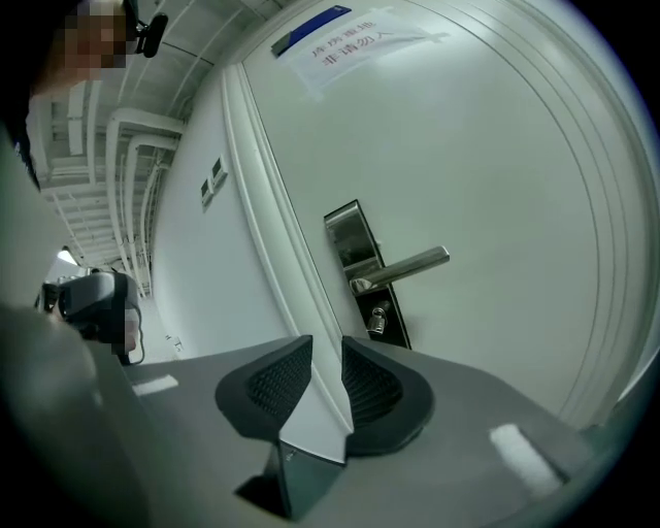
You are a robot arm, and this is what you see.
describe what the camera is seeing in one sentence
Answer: A fisheye view of a gripper with two black fingers in front of a closed white door that has a metal lever handle and a paper sign taped on it, with white pipes along the ceiling at left.
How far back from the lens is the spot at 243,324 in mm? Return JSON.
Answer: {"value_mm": 481}
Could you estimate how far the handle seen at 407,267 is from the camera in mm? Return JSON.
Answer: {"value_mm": 182}
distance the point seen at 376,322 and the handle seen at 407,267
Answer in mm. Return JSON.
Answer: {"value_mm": 113}
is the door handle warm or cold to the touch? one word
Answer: Unknown
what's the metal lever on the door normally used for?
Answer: Opening and closing the door
